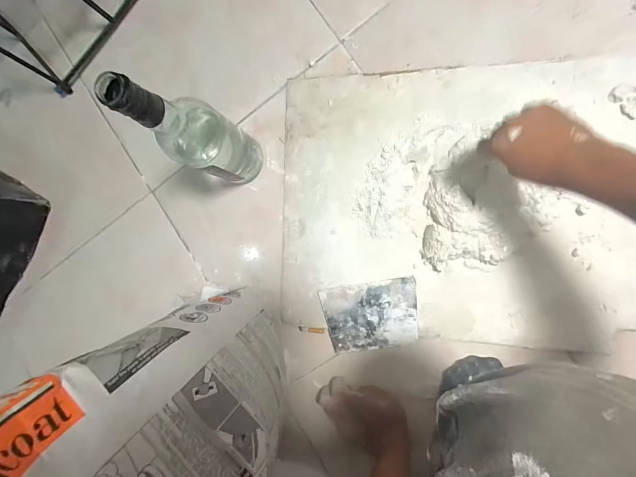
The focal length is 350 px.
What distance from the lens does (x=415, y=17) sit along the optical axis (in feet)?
1.69

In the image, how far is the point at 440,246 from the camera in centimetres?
47.8

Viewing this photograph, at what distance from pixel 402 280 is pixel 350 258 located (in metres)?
0.08

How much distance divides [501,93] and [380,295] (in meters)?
0.33

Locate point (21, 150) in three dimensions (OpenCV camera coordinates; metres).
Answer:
(-0.537, -0.159, 0.630)

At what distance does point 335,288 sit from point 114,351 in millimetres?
305

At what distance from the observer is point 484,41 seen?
50.2cm

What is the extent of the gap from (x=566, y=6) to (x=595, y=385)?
53.8 cm

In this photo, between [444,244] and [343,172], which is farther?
[343,172]

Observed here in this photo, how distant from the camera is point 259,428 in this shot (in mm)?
341

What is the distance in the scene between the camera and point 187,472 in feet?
0.97

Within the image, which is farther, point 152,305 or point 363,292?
point 152,305

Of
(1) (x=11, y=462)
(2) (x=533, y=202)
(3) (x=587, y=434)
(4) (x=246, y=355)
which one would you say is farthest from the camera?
(2) (x=533, y=202)

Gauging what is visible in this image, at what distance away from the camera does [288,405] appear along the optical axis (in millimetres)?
549

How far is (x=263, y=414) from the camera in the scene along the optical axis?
36.4 centimetres

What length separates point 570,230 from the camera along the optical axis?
0.47 meters

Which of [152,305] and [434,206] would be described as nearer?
[434,206]

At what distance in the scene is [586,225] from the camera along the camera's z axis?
464 mm

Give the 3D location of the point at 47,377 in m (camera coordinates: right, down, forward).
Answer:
(-0.202, 0.104, 0.260)

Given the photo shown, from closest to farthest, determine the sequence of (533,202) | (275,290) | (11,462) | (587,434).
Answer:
(587,434) → (11,462) → (533,202) → (275,290)

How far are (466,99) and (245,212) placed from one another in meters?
0.37

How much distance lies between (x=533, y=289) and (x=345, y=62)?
0.43m

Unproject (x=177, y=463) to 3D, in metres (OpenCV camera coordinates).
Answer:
(-0.118, 0.190, 0.293)
